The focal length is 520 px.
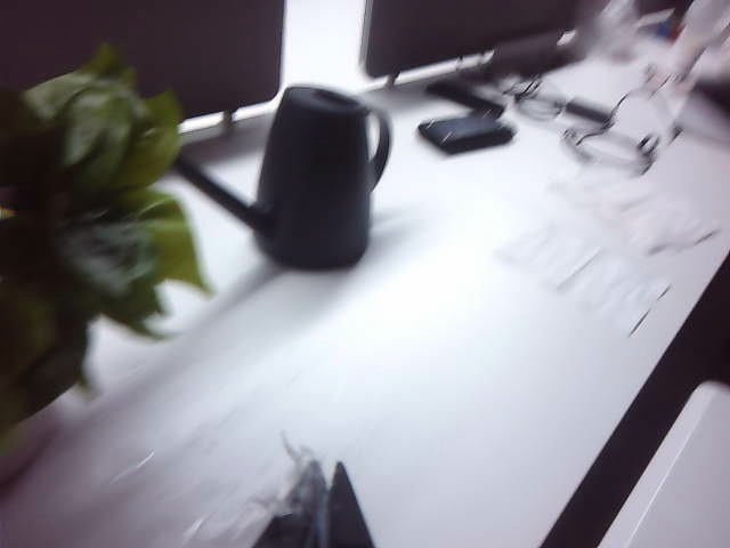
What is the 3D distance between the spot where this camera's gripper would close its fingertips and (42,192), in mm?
212

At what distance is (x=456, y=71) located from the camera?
1236 mm

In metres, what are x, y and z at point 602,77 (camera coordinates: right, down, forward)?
(0.601, -0.523, 1.372)

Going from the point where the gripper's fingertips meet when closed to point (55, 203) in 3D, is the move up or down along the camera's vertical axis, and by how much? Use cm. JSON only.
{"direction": "up", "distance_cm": 7.0}

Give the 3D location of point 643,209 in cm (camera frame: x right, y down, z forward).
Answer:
(42.2, -10.3, 81.7)

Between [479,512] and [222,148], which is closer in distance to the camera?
[479,512]

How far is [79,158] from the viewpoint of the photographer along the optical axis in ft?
0.810

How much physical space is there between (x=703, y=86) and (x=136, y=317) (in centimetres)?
138.1

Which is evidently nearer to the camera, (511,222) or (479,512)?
(479,512)

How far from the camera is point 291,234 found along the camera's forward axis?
561 millimetres

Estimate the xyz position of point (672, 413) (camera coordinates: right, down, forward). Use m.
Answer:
(0.281, 0.131, 0.491)

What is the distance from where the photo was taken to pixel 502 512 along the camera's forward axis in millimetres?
389

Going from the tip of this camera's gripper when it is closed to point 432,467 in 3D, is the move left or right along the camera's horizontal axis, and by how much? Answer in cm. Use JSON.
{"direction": "right", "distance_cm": 5.5}

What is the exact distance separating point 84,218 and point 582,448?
412 mm

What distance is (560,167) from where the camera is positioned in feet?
2.940

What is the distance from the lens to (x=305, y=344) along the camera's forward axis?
49.4 centimetres

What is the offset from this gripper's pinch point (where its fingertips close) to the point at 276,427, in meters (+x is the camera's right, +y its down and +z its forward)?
(-0.070, 0.085, 0.323)

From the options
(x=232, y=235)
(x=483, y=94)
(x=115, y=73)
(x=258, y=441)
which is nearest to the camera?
(x=115, y=73)

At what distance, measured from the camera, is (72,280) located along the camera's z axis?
226 millimetres

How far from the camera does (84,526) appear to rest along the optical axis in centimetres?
33.8

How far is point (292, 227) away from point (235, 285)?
8.6cm

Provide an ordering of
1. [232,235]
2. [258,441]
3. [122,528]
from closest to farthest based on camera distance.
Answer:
1. [122,528]
2. [258,441]
3. [232,235]

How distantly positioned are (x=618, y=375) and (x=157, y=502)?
430 mm

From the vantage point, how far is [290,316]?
0.520 m

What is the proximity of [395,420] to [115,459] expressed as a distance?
0.214 m

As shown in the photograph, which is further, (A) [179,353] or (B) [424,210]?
(B) [424,210]

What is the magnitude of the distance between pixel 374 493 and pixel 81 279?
259 mm
